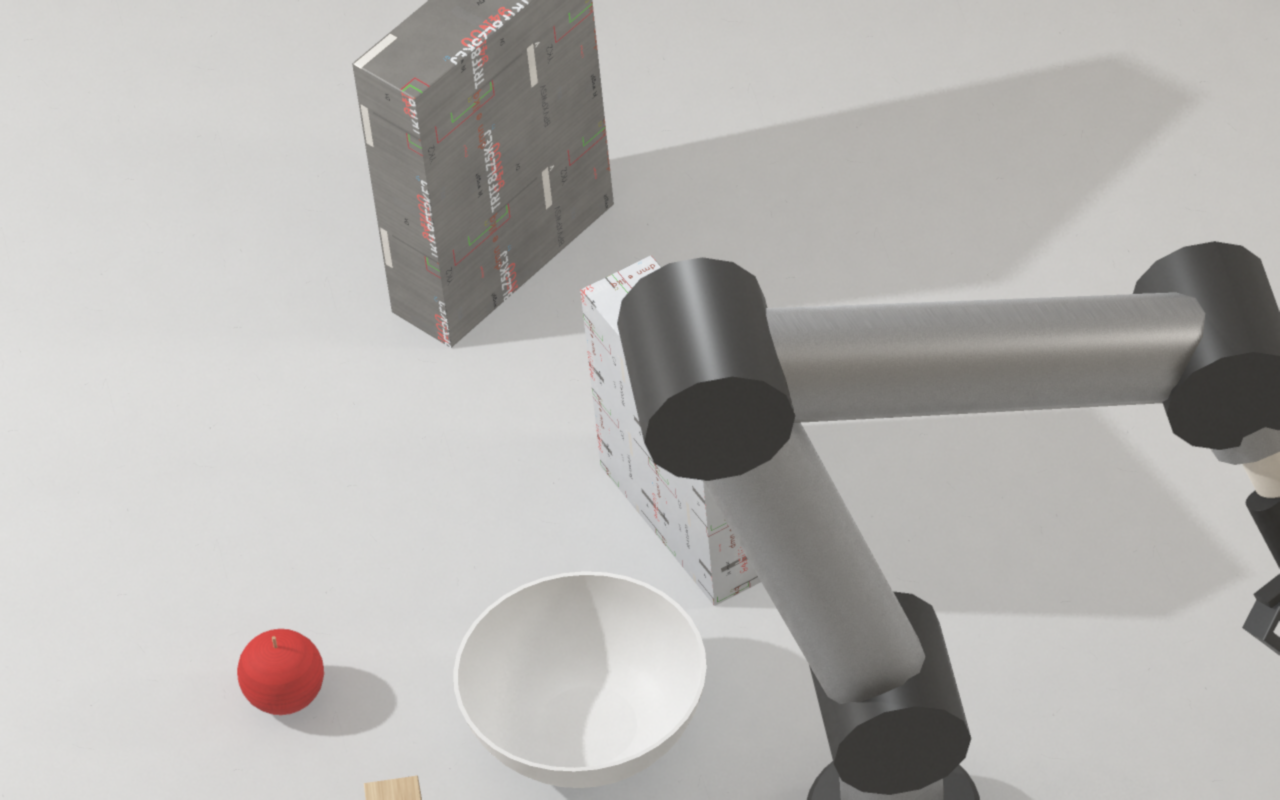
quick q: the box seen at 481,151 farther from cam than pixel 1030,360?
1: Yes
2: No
1
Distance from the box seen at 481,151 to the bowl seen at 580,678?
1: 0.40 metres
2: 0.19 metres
1
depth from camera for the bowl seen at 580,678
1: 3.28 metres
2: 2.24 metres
1
